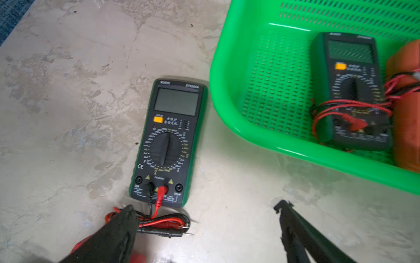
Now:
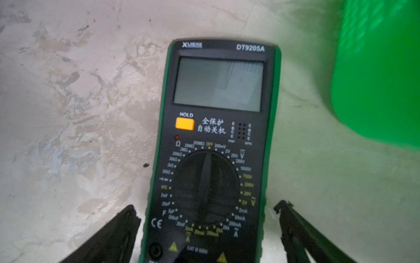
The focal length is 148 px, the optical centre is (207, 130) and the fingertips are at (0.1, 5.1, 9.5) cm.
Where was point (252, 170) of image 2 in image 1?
[188, 141]
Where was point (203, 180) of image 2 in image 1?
[165, 146]
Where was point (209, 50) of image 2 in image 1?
[173, 85]
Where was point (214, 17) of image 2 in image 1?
[181, 66]
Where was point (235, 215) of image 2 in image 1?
[178, 162]
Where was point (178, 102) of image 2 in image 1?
[156, 109]
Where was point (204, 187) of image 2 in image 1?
[165, 149]
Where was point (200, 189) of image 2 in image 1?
[163, 150]
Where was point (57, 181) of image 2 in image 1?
[82, 152]
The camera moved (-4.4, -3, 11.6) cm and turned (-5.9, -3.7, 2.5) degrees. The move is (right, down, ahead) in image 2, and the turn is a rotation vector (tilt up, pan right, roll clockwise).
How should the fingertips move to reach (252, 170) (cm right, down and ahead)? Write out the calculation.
Same point in image 1: (188, 141)
Lens distortion: small
With the camera's turn undone = (188, 141) rotated by (5.9, 3.7, -2.5) degrees = (198, 126)
Shift in x = 198 - 252 = -54 px
Pixels from centre = 198 - 207 = -9 px
Depth = (focal length * move right - pixels from centre * move ahead) / shift = (148 * (-4.4) - (-9) * 11.6) / (-54) = (-651.2 - (-104.4)) / (-54) = -546.8 / (-54) = 10.1 cm
Right of the camera: about 3.1 cm
Down from the camera: about 2.5 cm
Offset = (right, down, depth) - fingertips = (3.1, 2.5, 10.1) - (0.1, 5.1, 9.5) = (3.0, -2.6, 0.6) cm
Between the fingers? no
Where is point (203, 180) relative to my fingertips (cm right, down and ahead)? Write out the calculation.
Same point in image 1: (165, 146)
Lens distortion: small
With the camera's turn undone = (165, 146) rotated by (5.9, 3.7, -2.5) degrees = (176, 132)
Shift in y = 132 - 180 = -48 px
Pixels from centre = 132 - 130 = 2 px
Depth = (focal length * move down - pixels from centre * move ahead) / shift = (148 * (-3) - 2 * 11.6) / (-48) = (-444 - 23.2) / (-48) = -467.2 / (-48) = 9.7 cm
Right of the camera: about -0.2 cm
Down from the camera: about 3.1 cm
Offset = (right, down, depth) - fingertips = (-0.2, 3.1, 9.7) - (0.1, 5.1, 9.5) = (-0.3, -2.0, 0.2) cm
Between the fingers? maybe
